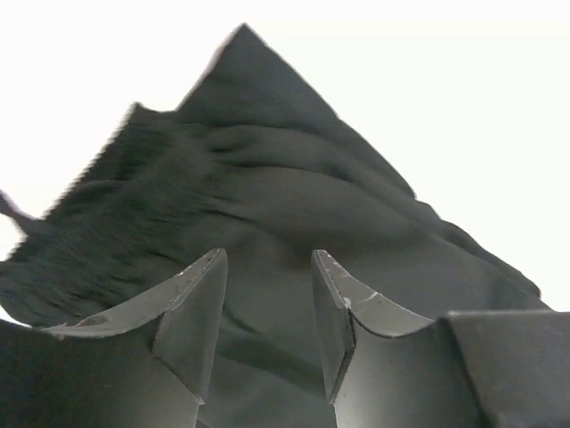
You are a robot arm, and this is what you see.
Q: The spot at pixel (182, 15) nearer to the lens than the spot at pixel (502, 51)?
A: Yep
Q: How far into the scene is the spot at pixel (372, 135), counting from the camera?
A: Approx. 28.2 centimeters
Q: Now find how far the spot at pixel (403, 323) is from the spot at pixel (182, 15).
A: Approx. 20.9 centimeters
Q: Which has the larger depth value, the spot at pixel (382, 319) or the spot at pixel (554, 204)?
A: The spot at pixel (554, 204)
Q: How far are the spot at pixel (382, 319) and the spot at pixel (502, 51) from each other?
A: Approx. 36.6 centimeters
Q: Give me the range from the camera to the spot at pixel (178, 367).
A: Approx. 8.4 centimeters
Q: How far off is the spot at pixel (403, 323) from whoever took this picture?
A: Approx. 7.1 centimeters
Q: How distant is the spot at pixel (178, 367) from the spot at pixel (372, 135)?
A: Approx. 24.3 centimeters
